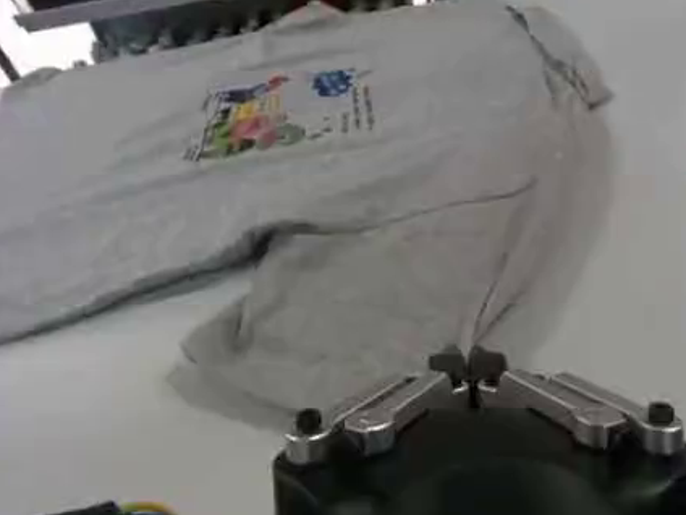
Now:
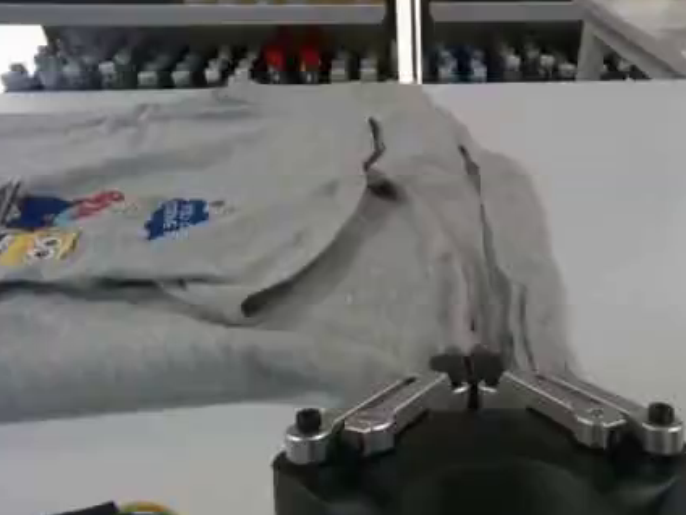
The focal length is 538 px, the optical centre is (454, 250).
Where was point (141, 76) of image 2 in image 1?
hidden
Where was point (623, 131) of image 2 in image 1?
[607, 12]
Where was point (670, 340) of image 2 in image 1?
[632, 146]
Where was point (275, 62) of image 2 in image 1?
hidden
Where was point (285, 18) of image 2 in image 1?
out of view
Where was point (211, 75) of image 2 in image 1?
hidden
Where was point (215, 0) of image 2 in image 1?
out of view
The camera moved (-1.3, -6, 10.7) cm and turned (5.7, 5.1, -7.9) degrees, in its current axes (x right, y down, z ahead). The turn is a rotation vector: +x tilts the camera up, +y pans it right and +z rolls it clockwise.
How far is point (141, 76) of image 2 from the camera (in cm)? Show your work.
In image 1: hidden, so can't triangulate
Estimated depth ~ 119.9 cm
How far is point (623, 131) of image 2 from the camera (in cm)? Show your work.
In image 1: (607, 12)
Lens distortion: small
Without the rotation = (607, 12) rotated by (-5.7, -5.1, 7.9) degrees = (578, 96)
Parallax in x = 578 - 623 = -45 px
Pixels from centre = 578 - 454 = 124 px
Depth = (focal length * move right - pixels from centre * move ahead) / parallax = (538 * (-1.3) - 124 * 10.7) / (-45) = (-699.4 - 1326.8) / (-45) = -2026.2 / (-45) = 45.0 cm
